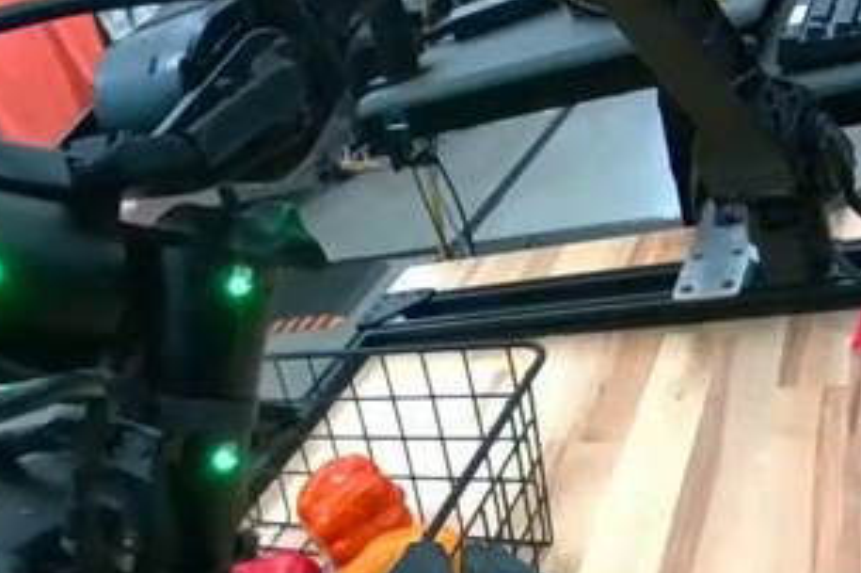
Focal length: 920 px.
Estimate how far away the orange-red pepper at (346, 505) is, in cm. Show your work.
Real span ≈ 5.4 cm
Edges: (310, 528), (389, 480)
Span in the image = √((389 - 310)² + (528 - 480)²) = 92 px
Distance = focal length × real span / span in the image = 920 × 5.4 / 92 = 54.0 cm
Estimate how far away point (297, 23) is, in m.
0.301
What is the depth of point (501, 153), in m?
3.803
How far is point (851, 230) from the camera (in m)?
0.729
